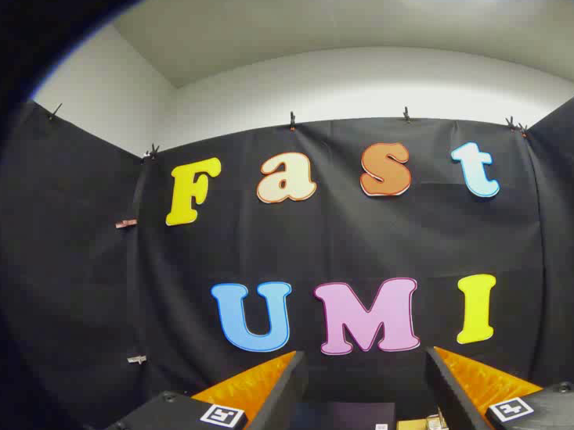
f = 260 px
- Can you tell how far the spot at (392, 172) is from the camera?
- 0.946 meters
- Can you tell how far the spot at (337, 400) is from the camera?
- 0.702 meters
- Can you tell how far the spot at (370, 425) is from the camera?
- 0.421 meters
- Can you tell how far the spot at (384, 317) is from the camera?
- 0.767 meters
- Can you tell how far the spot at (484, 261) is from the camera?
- 0.727 meters
